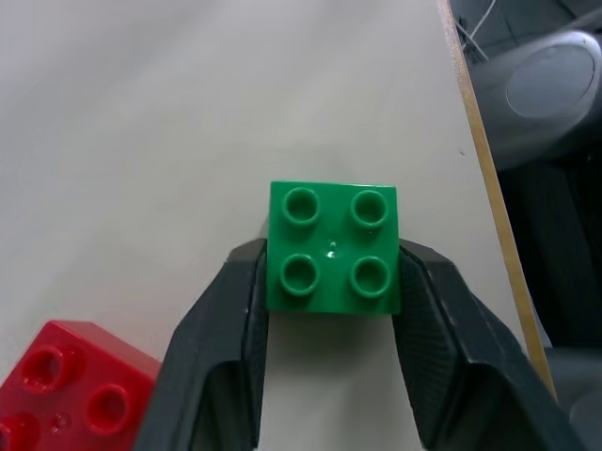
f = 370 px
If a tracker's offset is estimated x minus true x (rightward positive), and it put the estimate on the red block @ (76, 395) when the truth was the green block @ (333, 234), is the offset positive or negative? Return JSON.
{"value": "negative"}

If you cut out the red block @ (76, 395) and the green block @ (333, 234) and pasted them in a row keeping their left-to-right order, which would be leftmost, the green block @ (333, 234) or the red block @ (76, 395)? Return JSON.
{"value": "the red block"}

